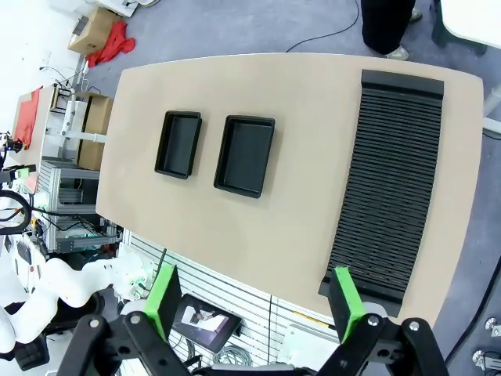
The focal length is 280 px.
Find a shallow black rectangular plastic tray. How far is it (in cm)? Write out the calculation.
Pixel: (247, 135)
Endpoints: (236, 192), (251, 116)
Size in the image = sqrt((251 - 236)^2 + (192 - 116)^2) = 77 px
Physical size ≈ 19.0 cm
Depth = focal length * physical size / size in the image = 280 * 19.0 / 77 = 69.1 cm
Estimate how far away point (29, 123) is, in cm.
159.8
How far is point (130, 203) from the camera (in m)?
0.922
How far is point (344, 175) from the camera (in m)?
0.579
